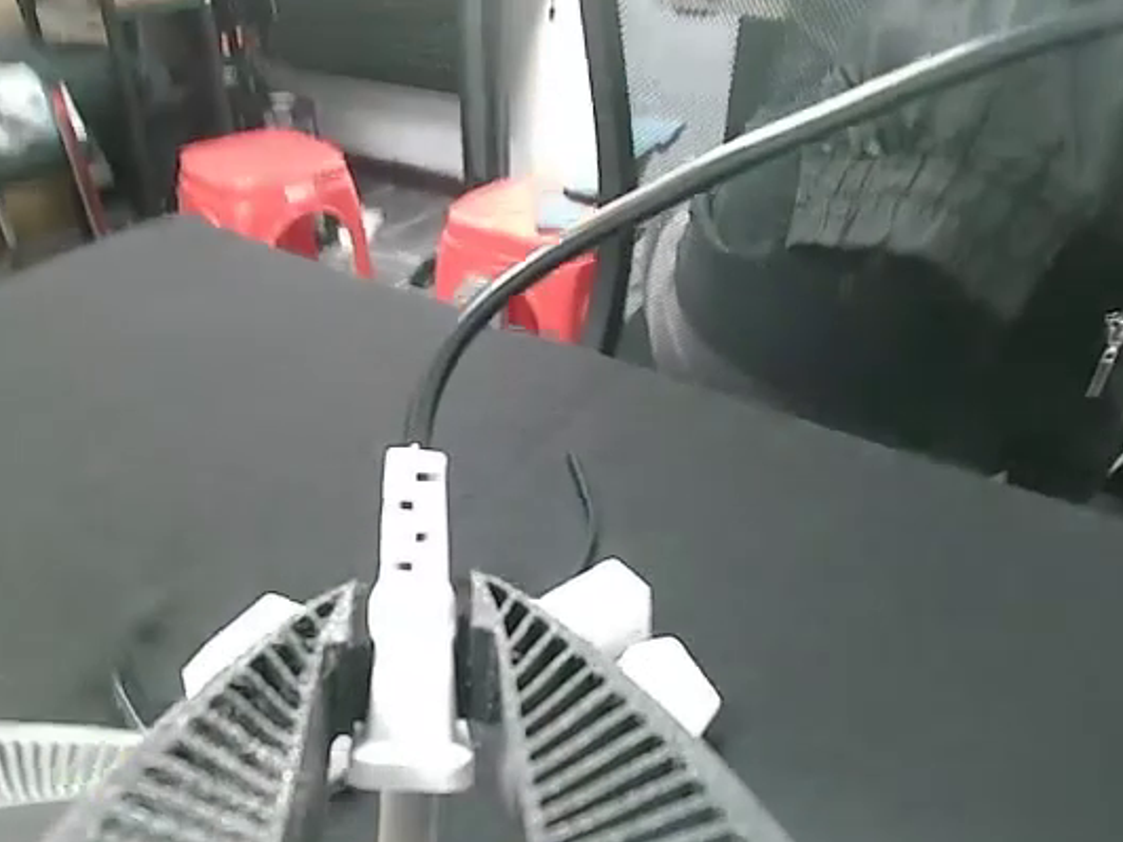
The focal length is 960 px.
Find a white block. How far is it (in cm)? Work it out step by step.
Pixel: (657, 665)
Edges: (639, 645), (713, 718)
Span in pixels = √((713 − 639)² + (718 − 645)²) = 104 px
Physical span ≈ 3.3 cm
Depth = focal length × physical span ÷ span in pixels = 960 × 3.3 ÷ 104 = 30.5 cm
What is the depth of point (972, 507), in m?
0.42
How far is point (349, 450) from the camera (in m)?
0.47
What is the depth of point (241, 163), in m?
1.62
